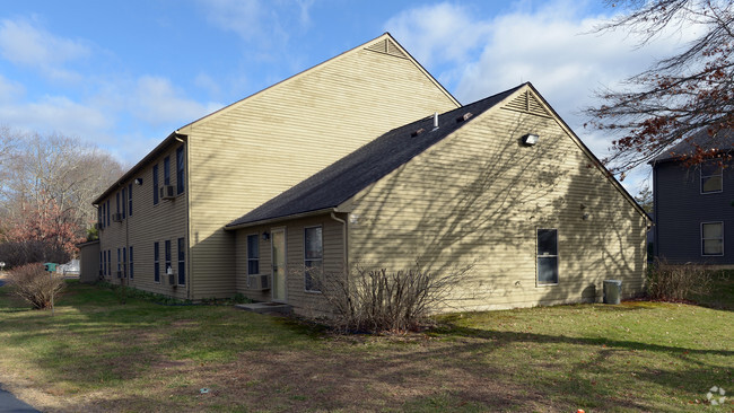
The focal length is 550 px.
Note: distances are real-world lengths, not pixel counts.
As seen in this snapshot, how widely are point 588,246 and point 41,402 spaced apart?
13299mm

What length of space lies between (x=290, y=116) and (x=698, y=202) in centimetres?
1851

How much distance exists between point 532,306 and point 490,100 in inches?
215

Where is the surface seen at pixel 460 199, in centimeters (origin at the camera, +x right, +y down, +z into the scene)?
(223, -18, 1310)

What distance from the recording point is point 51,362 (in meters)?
8.32

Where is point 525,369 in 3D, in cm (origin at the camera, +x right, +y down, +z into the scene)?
(214, 221, 740)

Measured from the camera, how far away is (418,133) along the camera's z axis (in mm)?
15273

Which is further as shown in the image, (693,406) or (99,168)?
(99,168)

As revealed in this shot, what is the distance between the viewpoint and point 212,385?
680 centimetres

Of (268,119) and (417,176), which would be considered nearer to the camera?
(417,176)

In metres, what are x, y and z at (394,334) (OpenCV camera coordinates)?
(0.50, 2.30, 9.83)

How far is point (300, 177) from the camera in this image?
18.0m

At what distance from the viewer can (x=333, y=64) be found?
19.0 meters

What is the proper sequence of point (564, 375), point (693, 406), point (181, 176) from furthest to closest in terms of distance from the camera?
point (181, 176)
point (564, 375)
point (693, 406)

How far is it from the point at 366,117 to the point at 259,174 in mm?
4508

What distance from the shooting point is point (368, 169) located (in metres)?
13.7

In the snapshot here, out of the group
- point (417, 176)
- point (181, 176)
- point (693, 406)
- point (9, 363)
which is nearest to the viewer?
point (693, 406)

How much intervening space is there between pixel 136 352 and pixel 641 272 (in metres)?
14.0

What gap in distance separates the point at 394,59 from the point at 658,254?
15836 millimetres

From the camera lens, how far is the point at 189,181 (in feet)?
53.1

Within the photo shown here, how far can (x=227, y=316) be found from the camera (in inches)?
508

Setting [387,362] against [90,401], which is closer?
[90,401]

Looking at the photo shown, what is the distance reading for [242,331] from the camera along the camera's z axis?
1070 centimetres
